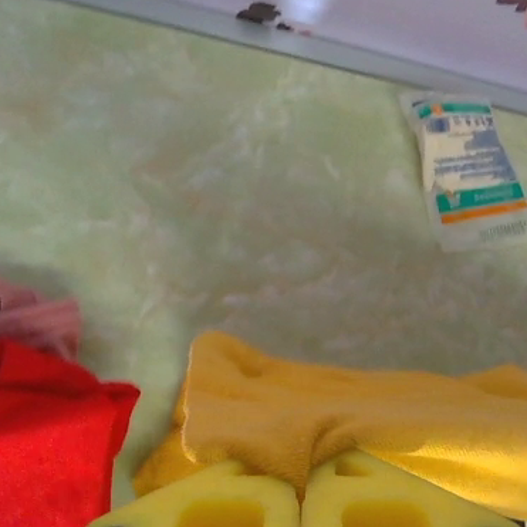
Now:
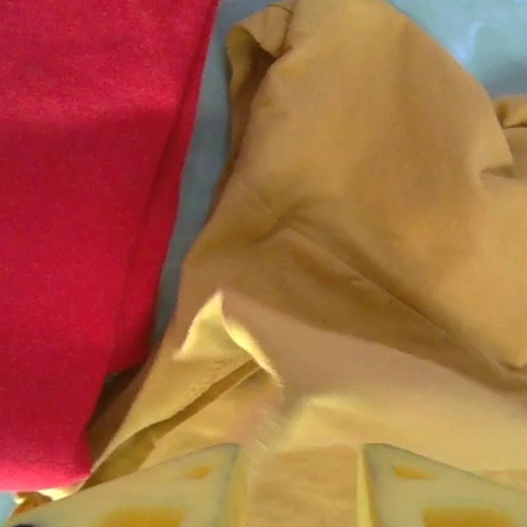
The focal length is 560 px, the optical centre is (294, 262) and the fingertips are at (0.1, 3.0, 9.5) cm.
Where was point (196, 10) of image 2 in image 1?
[93, 499]
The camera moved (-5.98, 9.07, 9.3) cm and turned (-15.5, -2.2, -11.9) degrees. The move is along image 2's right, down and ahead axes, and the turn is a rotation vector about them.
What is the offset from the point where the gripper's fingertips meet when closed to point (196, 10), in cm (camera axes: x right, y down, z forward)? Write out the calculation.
In image 1: (93, 499)
Lens distortion: small
With the camera's turn undone = (93, 499) rotated by (15.5, 2.2, 11.9) degrees = (102, 294)
Shift in y = 294 - 10 = 284 px
Pixels from centre = 294 - 262 = 32 px
Depth = (focal length · move down - pixels from centre · move ahead) / shift = (560 · 9.07 - 32 · 9.3) / 284 = (5079.2 - 297.6) / 284 = 4781.6 / 284 = 16.8 cm
Right of the camera = (x - centre x) · depth / focal length = (196 - 294) · 16.8 / 560 = -2.9 cm
Down from the camera = (y - centre y) · depth / focal length = (10 - 262) · 16.8 / 560 = -7.6 cm
From the fingertips = (right, down, depth) - fingertips = (-2.9, -7.6, 16.8) - (0.1, 3.0, 9.5) = (-3.0, -10.6, 7.3) cm
Between the fingers? no
